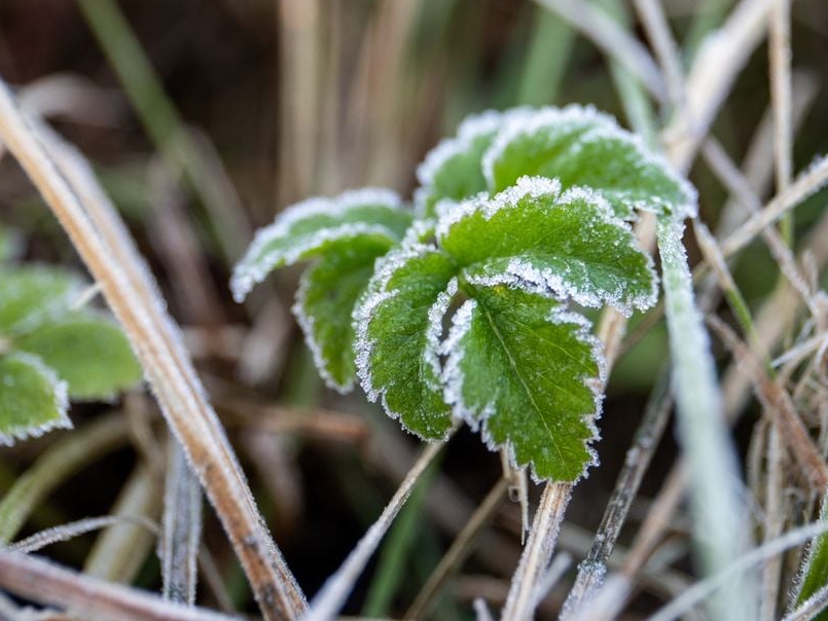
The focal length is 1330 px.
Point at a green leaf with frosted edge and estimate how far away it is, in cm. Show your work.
Location: (586, 160)
Opposite edges: (498, 136), (694, 190)
Size in the image = √((694 − 498)² + (190 − 136)²) = 203 px
Actual size ≈ 1.8 cm
Distance = focal length × actual size / size in the image = 1330 × 1.8 / 203 = 11.8 cm
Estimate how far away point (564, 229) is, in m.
0.109
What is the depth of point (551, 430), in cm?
10.4
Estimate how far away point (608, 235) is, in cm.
10.7
